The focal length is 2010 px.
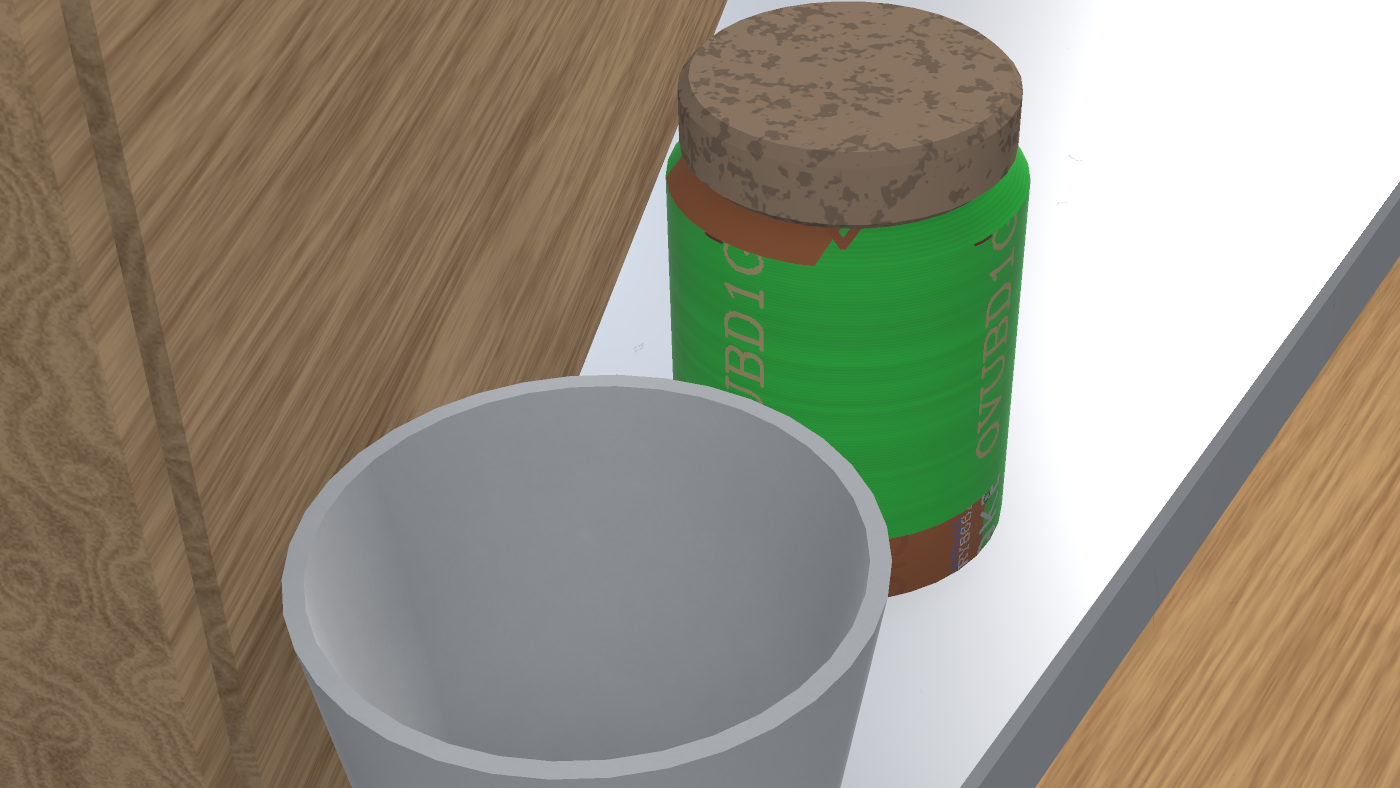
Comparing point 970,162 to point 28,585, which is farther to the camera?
point 970,162

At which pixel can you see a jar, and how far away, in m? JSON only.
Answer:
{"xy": [859, 252], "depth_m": 0.342}

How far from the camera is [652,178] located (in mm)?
523

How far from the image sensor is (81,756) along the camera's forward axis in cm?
27.2

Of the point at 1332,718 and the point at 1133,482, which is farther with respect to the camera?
the point at 1332,718

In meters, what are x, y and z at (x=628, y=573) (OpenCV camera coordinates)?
(-0.012, 0.029, 0.325)

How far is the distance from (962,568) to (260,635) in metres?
0.17

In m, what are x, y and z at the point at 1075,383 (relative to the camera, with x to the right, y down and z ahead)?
(0.085, -0.002, 0.452)

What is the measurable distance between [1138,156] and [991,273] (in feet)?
0.64

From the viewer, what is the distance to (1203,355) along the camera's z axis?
0.46 meters

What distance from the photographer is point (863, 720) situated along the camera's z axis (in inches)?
14.56

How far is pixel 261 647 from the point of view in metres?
0.28

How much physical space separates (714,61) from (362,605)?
12.3cm

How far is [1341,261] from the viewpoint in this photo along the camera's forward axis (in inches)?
19.31

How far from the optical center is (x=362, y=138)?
0.981ft

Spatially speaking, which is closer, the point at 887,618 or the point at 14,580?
the point at 14,580

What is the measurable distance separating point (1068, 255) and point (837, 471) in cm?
22.1

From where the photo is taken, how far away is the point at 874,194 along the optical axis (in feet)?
1.10
